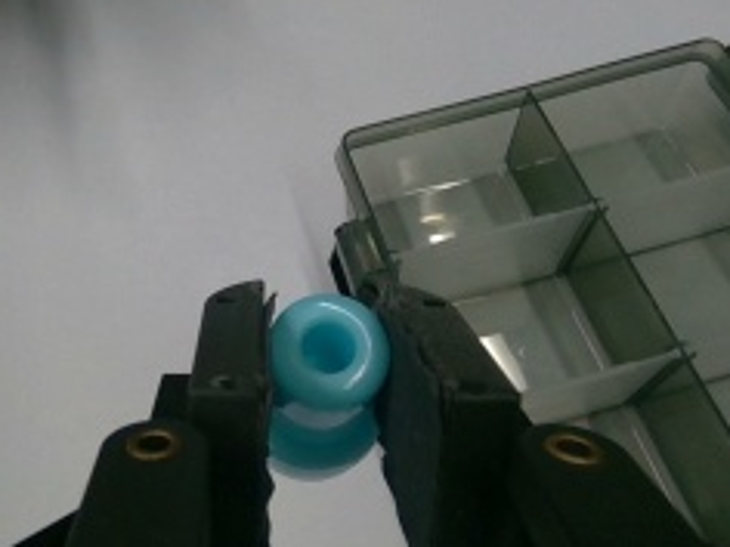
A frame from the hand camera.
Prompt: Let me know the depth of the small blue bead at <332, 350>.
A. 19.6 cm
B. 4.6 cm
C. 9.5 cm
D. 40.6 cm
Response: C

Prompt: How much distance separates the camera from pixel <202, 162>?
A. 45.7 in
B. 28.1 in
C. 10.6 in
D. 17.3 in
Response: C

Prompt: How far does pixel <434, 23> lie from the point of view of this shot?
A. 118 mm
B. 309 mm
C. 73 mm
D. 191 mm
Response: B

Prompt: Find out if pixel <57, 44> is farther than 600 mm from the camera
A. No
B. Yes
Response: A

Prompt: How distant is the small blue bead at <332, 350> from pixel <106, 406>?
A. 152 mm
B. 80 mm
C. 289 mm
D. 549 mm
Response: A

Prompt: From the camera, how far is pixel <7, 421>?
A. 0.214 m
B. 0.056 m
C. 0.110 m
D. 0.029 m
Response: A

